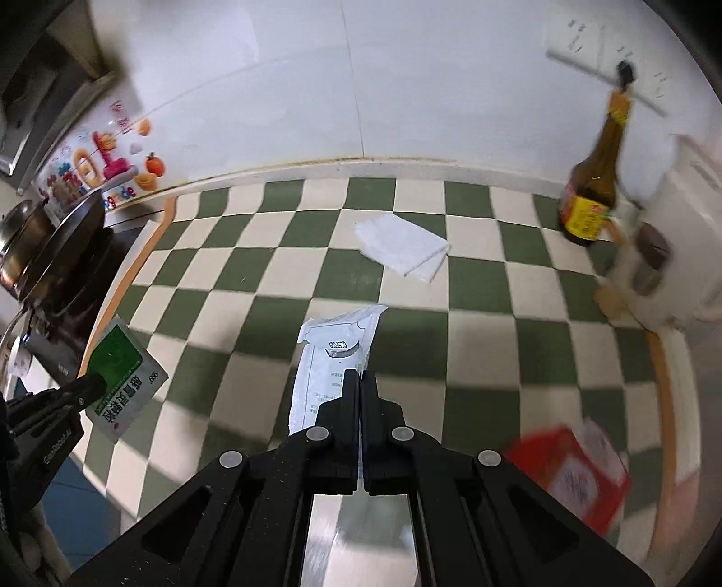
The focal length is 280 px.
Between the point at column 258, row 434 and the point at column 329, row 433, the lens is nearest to the point at column 329, row 433.
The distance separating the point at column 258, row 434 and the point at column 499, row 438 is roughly 0.232 metres.
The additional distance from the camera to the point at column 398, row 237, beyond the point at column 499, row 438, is 0.145 metres.
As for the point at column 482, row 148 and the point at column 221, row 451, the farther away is the point at column 482, row 148.
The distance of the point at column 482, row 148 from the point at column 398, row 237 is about 0.197 metres.
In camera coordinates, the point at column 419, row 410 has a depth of 0.241 metres.
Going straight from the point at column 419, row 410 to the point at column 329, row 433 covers 0.184 metres.
